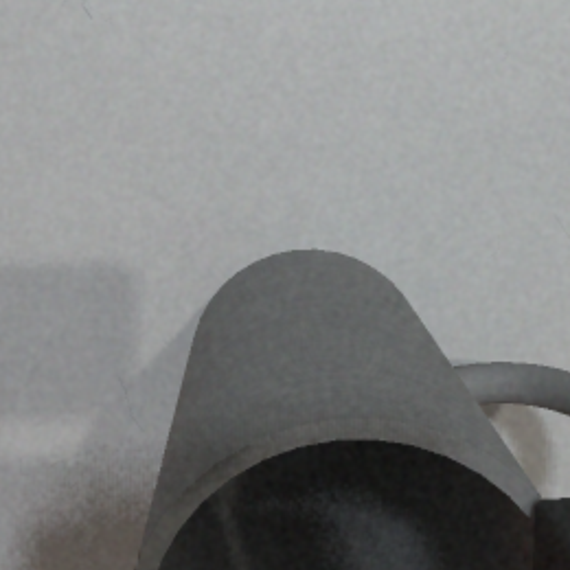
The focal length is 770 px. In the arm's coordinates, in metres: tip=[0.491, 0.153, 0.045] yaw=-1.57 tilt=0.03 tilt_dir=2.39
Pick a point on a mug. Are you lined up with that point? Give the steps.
Mug: at (365, 498)
Spot straight below the gripper: (250, 326)
Offset right in the image ≈ 0.029 m
Offset up in the image ≈ -0.040 m
Image right, in the arm's axes = (cos(yaw), sin(yaw)) = (cos(-1.57), sin(-1.57)) = (0.001, -1.000)
Image up, in the arm's axes = (-sin(yaw), cos(yaw)) = (1.000, 0.001)
Move = offset right * image right + offset up * image up = 0.029 * (0.001, -1.000) + (-0.040) * (1.000, 0.001) = (-0.040, -0.029) m
Goal = tip + move = (0.491, 0.153) + (-0.040, -0.029) = (0.451, 0.124) m
Distance to move = sqrt((-0.040)^2 + (-0.029)^2) = 0.049 m
Lined up (within 0.02 m)? 0.049 >= 0.02, so no
